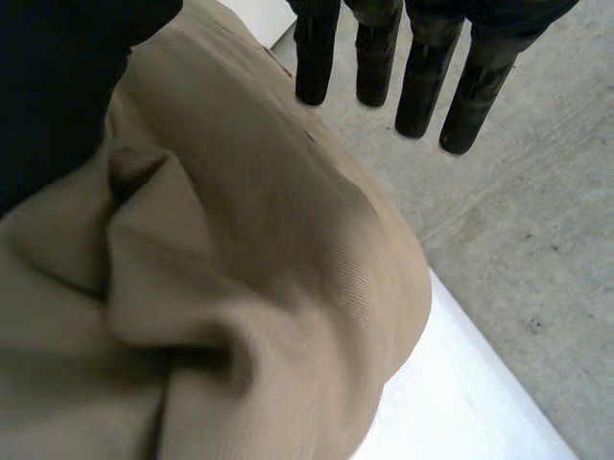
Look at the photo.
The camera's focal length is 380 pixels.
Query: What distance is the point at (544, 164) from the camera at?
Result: 23.3 inches.
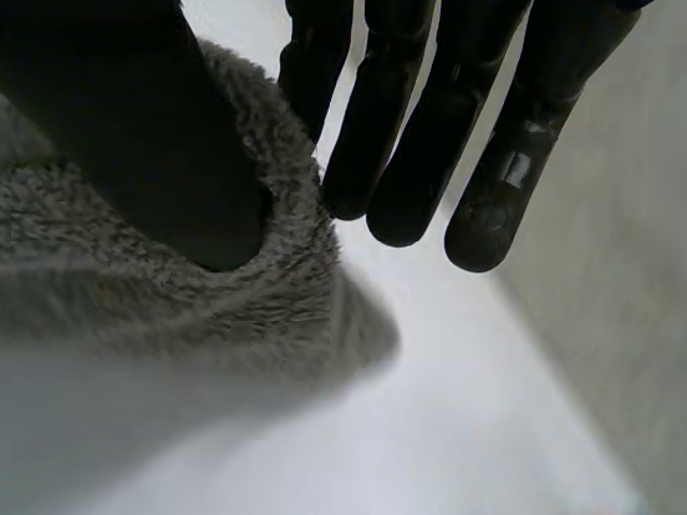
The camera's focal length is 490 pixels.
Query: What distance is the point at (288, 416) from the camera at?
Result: 8.3 inches.
